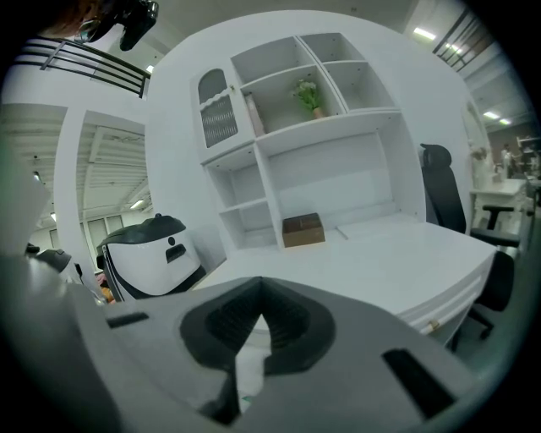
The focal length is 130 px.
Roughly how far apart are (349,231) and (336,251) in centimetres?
20.2

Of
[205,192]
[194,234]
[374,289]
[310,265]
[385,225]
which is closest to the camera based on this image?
[374,289]

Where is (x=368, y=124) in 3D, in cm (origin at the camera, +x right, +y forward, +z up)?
(48.5, 44.4, 44.4)

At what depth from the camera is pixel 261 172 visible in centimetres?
50.9

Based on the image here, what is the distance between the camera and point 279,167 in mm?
710

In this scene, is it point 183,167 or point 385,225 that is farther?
point 183,167

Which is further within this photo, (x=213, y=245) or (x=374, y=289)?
(x=213, y=245)

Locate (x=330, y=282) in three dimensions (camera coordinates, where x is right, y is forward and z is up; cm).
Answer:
(15.9, 28.2, -16.8)

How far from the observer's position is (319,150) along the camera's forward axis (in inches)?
25.16

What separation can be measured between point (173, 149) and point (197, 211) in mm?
606

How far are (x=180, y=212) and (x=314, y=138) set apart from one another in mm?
1112

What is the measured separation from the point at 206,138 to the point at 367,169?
2.838 feet

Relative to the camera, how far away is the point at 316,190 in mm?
684

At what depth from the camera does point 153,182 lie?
1.003 meters

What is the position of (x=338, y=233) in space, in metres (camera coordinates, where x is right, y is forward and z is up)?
(0.347, 0.579, -0.086)

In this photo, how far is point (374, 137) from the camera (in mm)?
540

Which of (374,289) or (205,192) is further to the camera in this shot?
(205,192)

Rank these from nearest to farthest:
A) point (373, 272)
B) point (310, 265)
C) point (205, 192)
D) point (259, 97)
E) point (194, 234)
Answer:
point (373, 272) → point (310, 265) → point (259, 97) → point (205, 192) → point (194, 234)

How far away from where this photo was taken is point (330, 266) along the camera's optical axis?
0.350 m

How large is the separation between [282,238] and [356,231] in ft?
1.153

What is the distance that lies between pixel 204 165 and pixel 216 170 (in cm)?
8.6

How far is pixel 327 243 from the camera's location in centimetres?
51.6

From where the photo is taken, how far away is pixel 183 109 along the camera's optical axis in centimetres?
78.9
